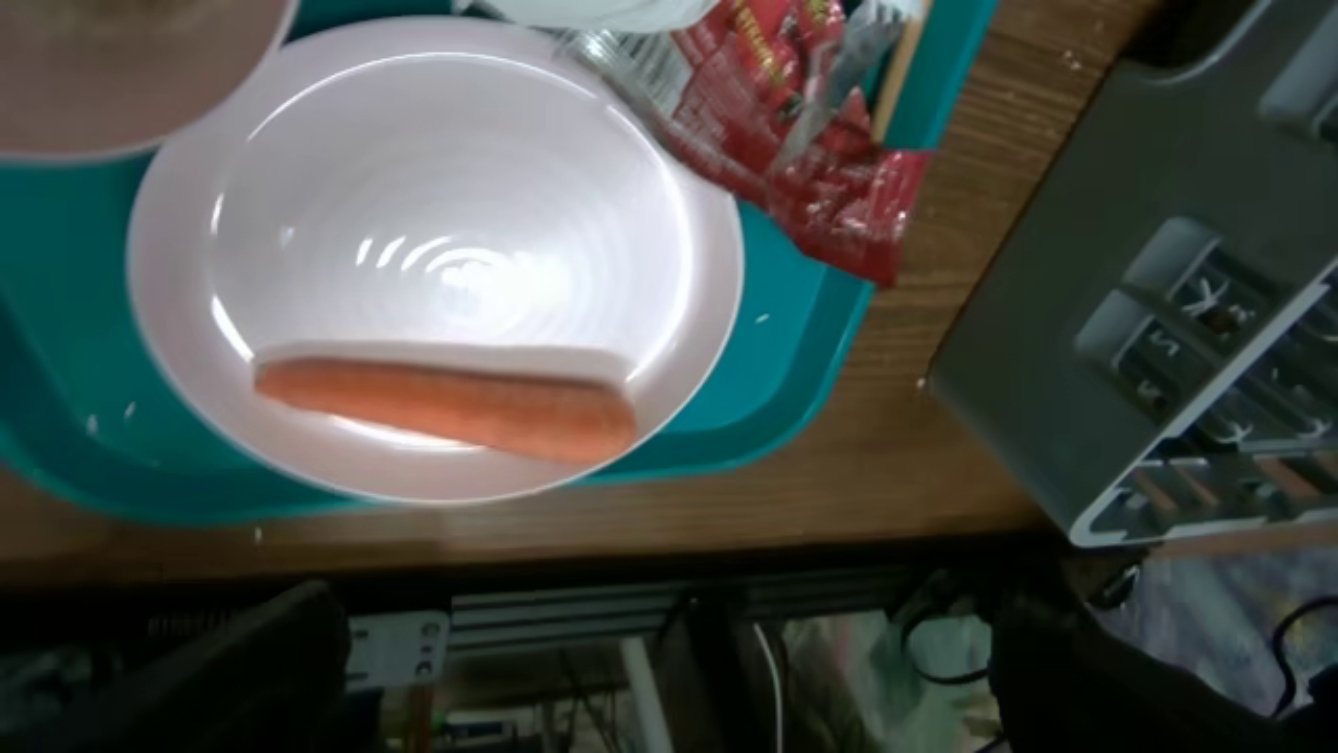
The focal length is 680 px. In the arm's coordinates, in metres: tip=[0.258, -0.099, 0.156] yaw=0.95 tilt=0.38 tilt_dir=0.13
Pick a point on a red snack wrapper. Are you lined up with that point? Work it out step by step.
Red snack wrapper: pixel (707, 80)
Where the gripper would land: (533, 151)
Error right in the picture ≈ 0.047 m
Error up in the picture ≈ 0.027 m
Picture right, in the arm's axes = (cos(yaw), sin(yaw)) = (cos(0.95), sin(0.95)) = (0.582, 0.813)
Picture up, in the arm's axes = (-sin(yaw), cos(yaw)) = (-0.813, 0.582)
Move = error right × picture right + error up × picture up = 0.047 × (0.582, 0.813) + 0.027 × (-0.813, 0.582) = (0.005, 0.054) m
New position = tip + move = (0.258, -0.099) + (0.005, 0.054) = (0.263, -0.045) m
Length of the move = √(0.005² + 0.054²) = 0.054 m
Lined up (within 0.02 m)? 0.054 ≥ 0.02, so no
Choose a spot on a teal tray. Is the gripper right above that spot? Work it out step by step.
Teal tray: pixel (105, 438)
Where the gripper would land: (533, 151)
Error right in the picture ≈ -0.164 m
Error up in the picture ≈ -0.089 m
Picture right, in the arm's axes = (cos(yaw), sin(yaw)) = (cos(0.95), sin(0.95)) = (0.582, 0.813)
Picture up, in the arm's axes = (-sin(yaw), cos(yaw)) = (-0.813, 0.582)
Move = error right × picture right + error up × picture up = -0.164 × (0.582, 0.813) + (-0.089) × (-0.813, 0.582) = (-0.023, -0.185) m
New position = tip + move = (0.258, -0.099) + (-0.023, -0.185) = (0.235, -0.284) m
Length of the move = √((-0.023)² + (-0.185)²) = 0.186 m
Lined up (within 0.02 m)? 0.186 ≥ 0.02, so no
